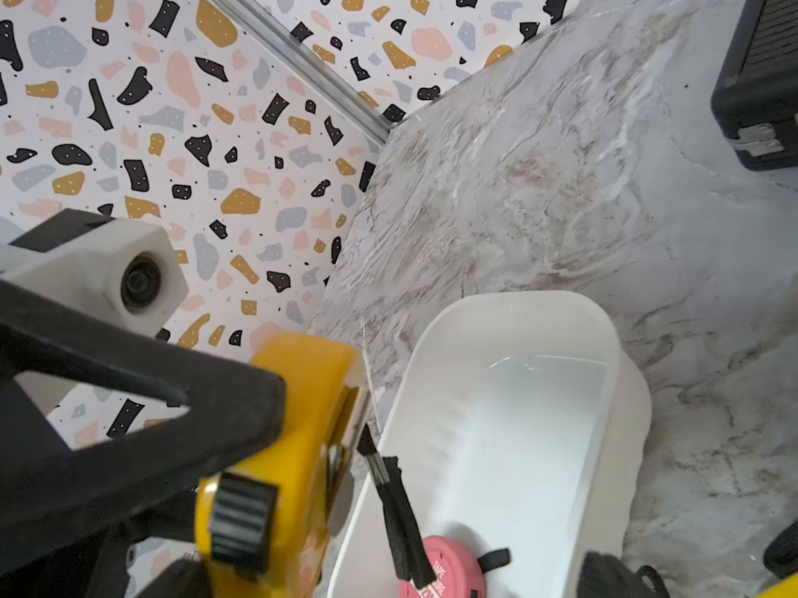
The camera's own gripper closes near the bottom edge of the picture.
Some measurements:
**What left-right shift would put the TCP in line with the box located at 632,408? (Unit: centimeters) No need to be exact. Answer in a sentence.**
To line the gripper up with the box located at 632,408, it needs to move 12cm to the right.

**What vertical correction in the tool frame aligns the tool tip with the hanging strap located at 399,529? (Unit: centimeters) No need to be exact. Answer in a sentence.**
The gripper's vertical error to the hanging strap located at 399,529, expressed in its own frame, is 4cm down.

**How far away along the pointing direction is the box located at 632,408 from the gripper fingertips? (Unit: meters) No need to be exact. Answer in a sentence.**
In the gripper's forward direction, the gap from the tips to the box located at 632,408 measures 0.12m.

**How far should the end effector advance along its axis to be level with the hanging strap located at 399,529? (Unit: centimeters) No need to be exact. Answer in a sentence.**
The approach-axis offset between the TCP and the hanging strap located at 399,529 is 4cm.

